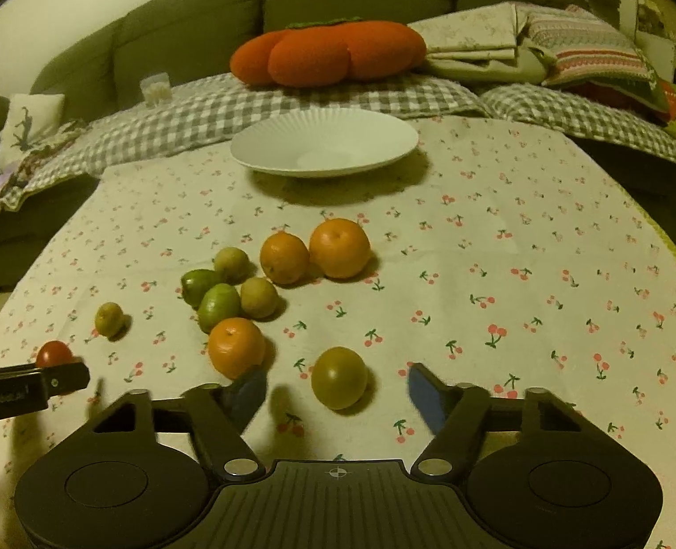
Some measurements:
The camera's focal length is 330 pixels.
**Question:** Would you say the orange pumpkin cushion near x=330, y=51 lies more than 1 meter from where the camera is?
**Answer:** No.

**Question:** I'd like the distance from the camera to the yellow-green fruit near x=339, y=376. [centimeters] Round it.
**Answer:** It's roughly 15 centimeters from the lens.

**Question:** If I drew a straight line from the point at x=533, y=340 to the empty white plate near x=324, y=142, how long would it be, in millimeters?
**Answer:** Approximately 338 millimeters.

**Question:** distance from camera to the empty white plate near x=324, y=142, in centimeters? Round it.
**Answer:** The camera is 40 centimeters from the empty white plate near x=324, y=142.

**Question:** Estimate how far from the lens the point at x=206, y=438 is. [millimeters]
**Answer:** It's 64 millimeters away.

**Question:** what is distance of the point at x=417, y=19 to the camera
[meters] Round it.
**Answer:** The depth is 0.73 meters.

